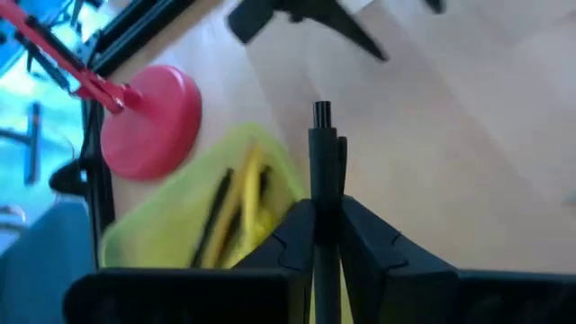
Seen from the camera, which is farther off, the black pen at (323, 171) or point (193, 22)? Reply in plain English.
=> Ranking the black pen at (323, 171) and point (193, 22) by depth, the farther comes out as point (193, 22).
how far point (454, 16) from the black pen at (323, 171)
Reply in plain English.
=> The distance from point (454, 16) to the black pen at (323, 171) is 9.1 in.
Please report the distance between the lens and point (177, 247). Reply in plain English.
=> Looking through the camera, point (177, 247) is about 11.8 in away.
Can you tell how far point (454, 16) is from the camera? Reply in plain English.
=> Judging by eye, point (454, 16) is 9.6 in from the camera.
